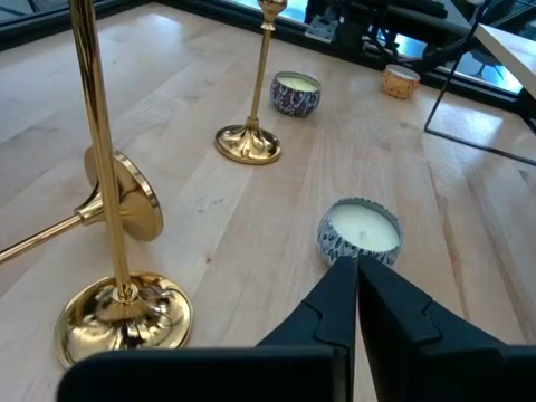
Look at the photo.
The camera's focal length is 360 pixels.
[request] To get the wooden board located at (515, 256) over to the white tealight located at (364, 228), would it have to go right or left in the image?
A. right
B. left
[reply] B
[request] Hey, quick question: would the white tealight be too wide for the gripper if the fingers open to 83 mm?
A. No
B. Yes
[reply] A
